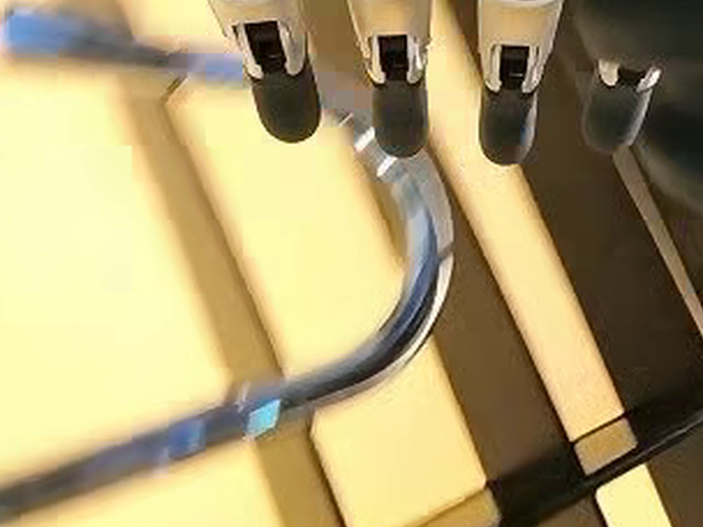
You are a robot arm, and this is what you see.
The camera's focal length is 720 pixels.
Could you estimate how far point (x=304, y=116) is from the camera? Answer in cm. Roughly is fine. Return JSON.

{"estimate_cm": 18}

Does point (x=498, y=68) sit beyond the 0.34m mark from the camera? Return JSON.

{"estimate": false}

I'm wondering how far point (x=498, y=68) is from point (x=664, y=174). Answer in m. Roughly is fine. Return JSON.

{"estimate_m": 0.11}

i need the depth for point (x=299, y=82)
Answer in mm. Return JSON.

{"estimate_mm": 171}

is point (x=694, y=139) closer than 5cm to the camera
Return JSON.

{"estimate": false}

